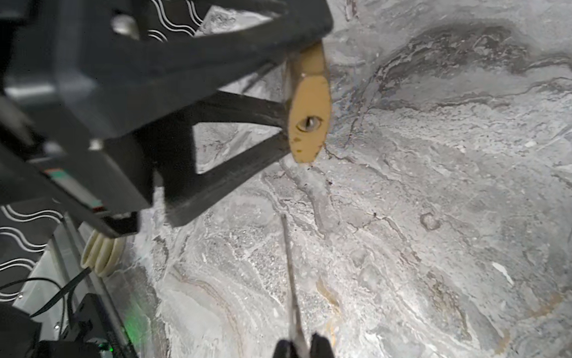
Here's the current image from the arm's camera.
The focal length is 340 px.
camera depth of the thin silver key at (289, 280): 27.1 cm
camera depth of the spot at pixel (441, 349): 20.3 cm
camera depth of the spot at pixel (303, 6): 11.0 cm
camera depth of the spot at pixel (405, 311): 22.2 cm
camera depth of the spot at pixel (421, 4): 29.8 cm
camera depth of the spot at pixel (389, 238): 24.4 cm
